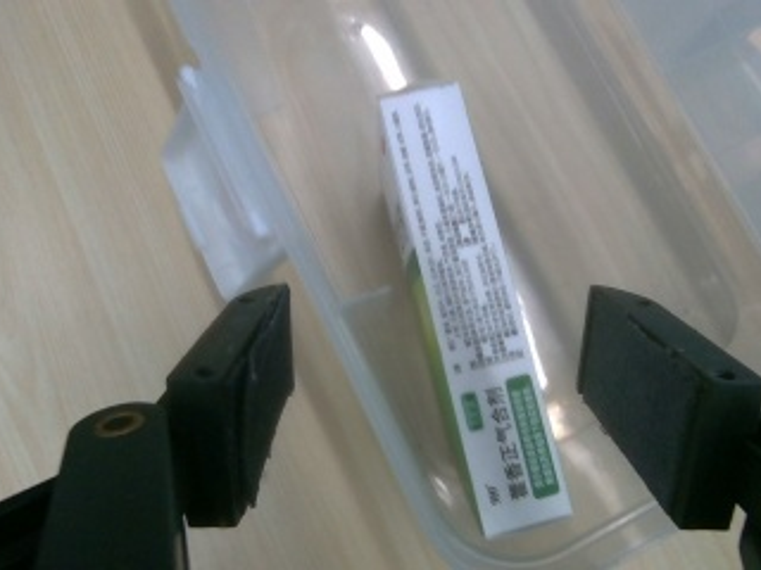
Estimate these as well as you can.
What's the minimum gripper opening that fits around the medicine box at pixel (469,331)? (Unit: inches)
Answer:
1.2 inches
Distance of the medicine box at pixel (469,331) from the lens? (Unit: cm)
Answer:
15.7 centimeters
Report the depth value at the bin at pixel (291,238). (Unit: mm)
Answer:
158 millimeters
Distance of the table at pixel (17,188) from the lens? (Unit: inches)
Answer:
10.3 inches
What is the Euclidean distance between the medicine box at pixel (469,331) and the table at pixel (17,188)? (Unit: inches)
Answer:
9.7 inches
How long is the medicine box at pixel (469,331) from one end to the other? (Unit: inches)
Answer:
5.5 inches
